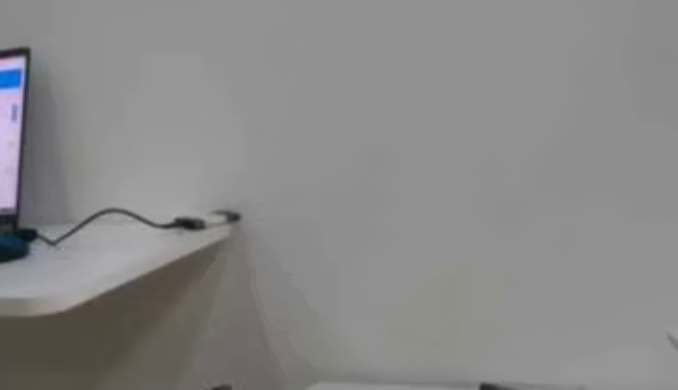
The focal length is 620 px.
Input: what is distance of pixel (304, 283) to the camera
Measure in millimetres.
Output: Looks like 782 millimetres.
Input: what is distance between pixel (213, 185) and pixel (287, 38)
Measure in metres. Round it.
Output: Approximately 0.21 metres.
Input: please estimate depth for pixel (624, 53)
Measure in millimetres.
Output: Maybe 647 millimetres.
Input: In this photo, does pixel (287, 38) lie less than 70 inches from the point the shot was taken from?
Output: yep
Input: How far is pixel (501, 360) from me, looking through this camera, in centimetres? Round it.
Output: 72 centimetres from the camera.
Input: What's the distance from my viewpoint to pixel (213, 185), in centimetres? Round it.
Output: 81 centimetres, roughly.
